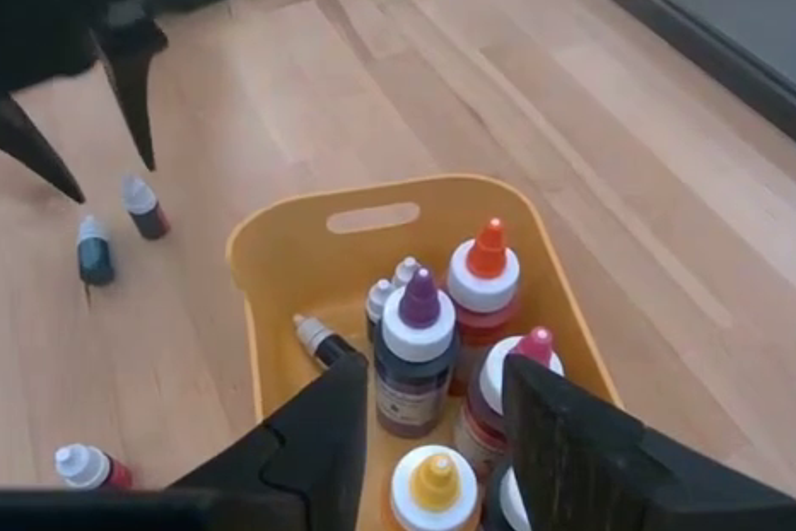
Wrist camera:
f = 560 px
If you compare how far the orange tray at x=325, y=241 and the white cap at x=433, y=526 are from the gripper's fingertips, which one is farther?
Answer: the orange tray
Straight-line distance from the fingertips of the gripper to the purple-capped bottle: at most 50 millimetres?
Answer: nope
